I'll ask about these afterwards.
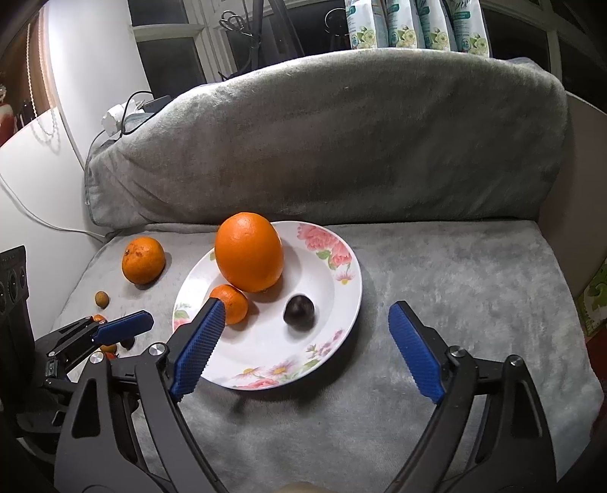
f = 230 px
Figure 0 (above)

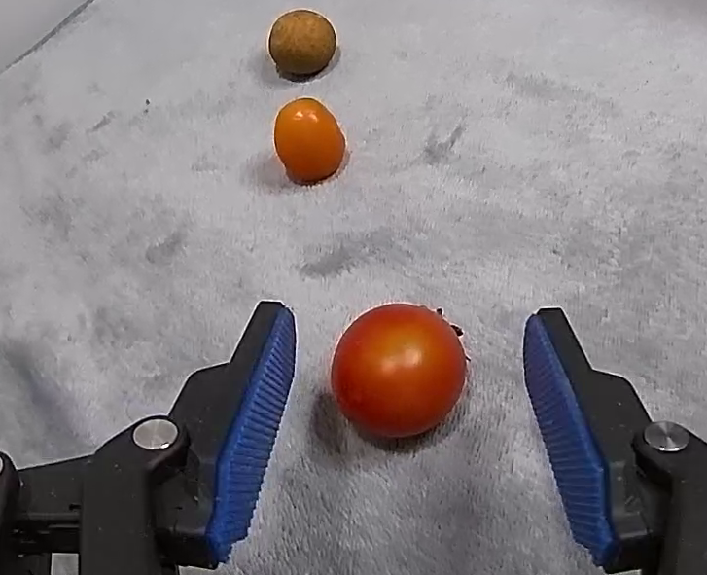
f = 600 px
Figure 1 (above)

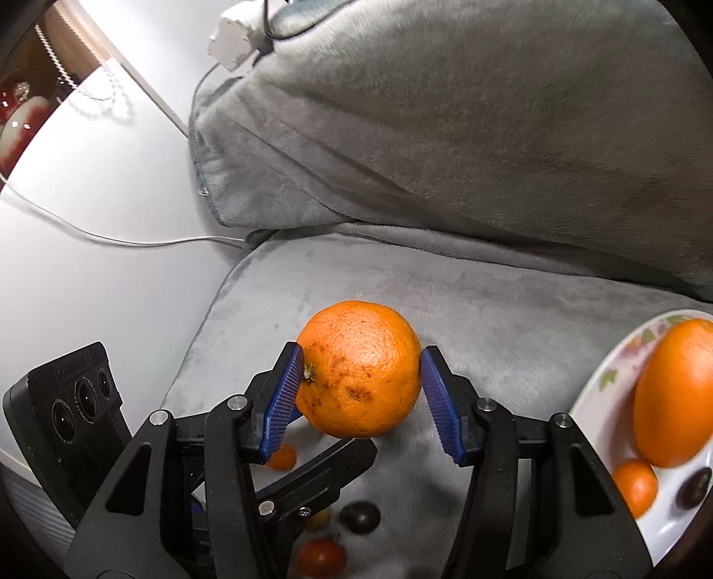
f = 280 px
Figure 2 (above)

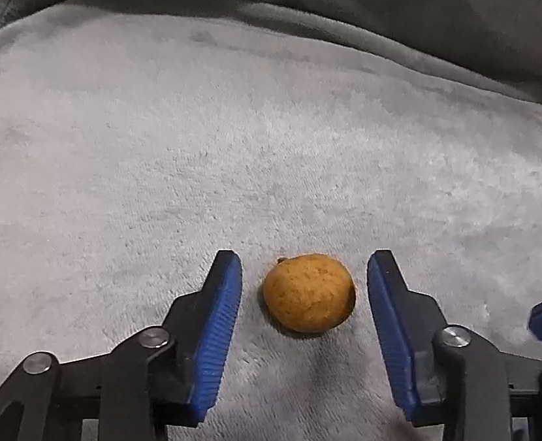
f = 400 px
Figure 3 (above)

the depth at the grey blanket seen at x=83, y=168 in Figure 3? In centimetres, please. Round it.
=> 15 cm.
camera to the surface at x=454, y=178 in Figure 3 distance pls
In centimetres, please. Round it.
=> 19 cm.
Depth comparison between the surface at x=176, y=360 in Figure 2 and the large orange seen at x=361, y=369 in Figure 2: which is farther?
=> The surface at x=176, y=360 in Figure 2.
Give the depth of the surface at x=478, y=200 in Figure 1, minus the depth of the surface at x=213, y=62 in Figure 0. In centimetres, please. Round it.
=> -57 cm.
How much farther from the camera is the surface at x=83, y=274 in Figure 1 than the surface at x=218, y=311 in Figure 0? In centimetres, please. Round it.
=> 10 cm.
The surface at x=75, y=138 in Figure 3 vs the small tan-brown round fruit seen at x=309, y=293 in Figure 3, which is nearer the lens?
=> The small tan-brown round fruit seen at x=309, y=293 in Figure 3.
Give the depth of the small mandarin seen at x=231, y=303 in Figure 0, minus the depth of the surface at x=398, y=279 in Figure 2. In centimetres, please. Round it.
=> -4 cm.
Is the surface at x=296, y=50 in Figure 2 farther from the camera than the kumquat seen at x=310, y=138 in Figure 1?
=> Nope.
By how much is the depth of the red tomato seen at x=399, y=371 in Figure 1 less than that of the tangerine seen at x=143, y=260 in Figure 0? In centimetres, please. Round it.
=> 13 cm.
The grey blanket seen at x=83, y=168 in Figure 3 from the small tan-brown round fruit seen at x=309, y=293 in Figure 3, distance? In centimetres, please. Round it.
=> 10 cm.
